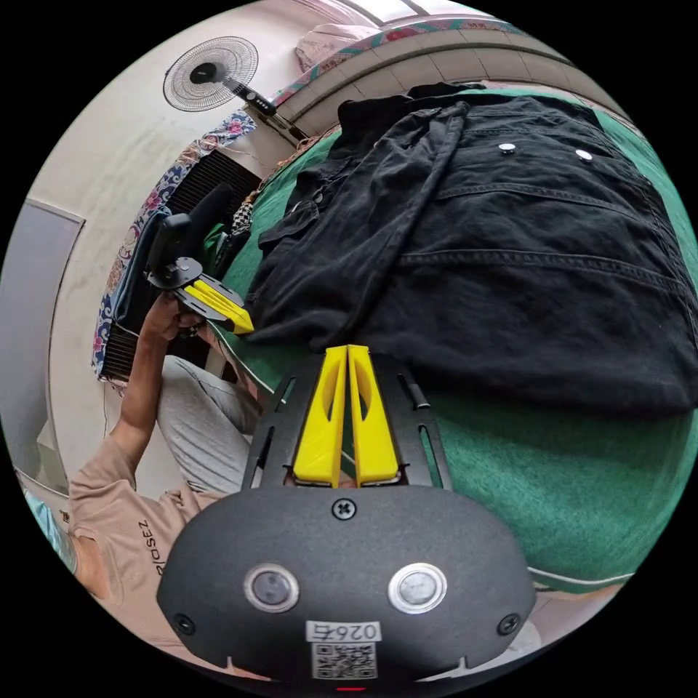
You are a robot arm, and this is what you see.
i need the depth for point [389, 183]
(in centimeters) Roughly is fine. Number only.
20
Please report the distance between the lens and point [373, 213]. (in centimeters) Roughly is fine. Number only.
20
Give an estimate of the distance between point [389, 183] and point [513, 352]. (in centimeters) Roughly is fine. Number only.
23
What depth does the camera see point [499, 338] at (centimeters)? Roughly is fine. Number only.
11
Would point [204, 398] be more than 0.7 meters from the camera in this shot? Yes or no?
no
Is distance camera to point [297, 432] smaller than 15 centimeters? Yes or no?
yes
